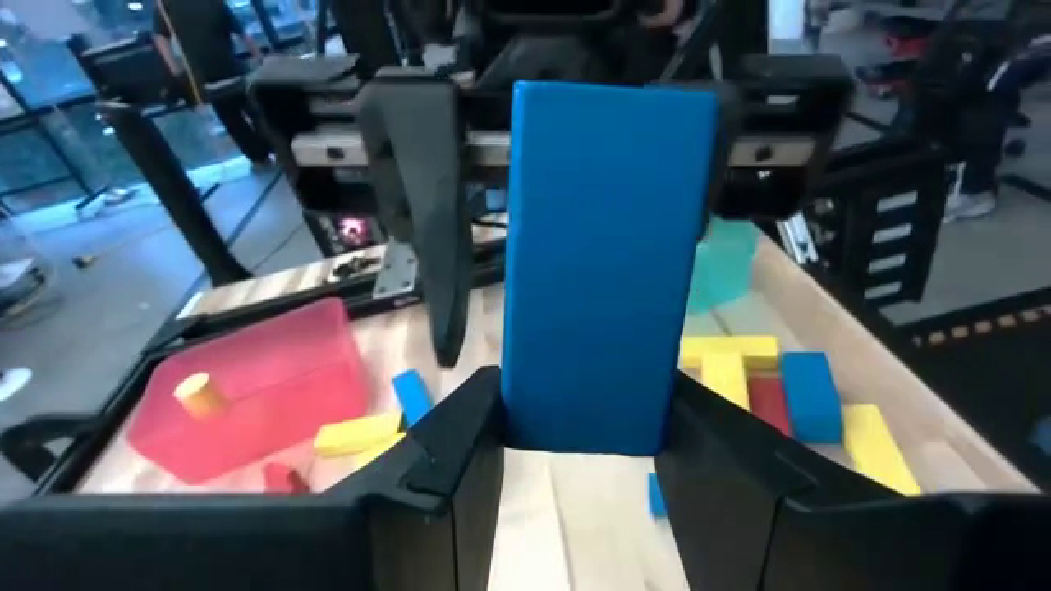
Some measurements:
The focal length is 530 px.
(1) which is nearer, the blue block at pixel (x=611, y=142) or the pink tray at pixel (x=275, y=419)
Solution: The blue block
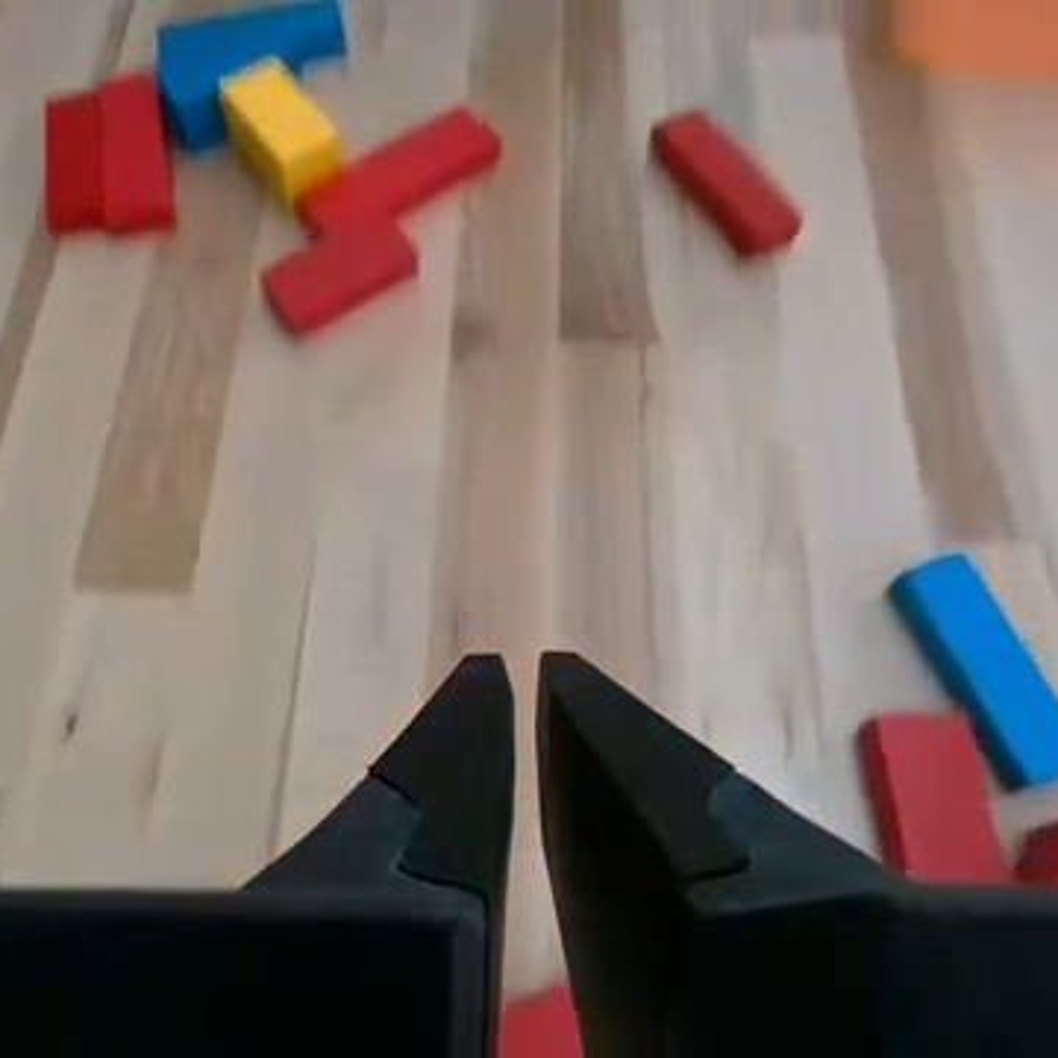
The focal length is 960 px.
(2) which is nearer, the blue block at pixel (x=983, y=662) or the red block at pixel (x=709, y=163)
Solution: The blue block
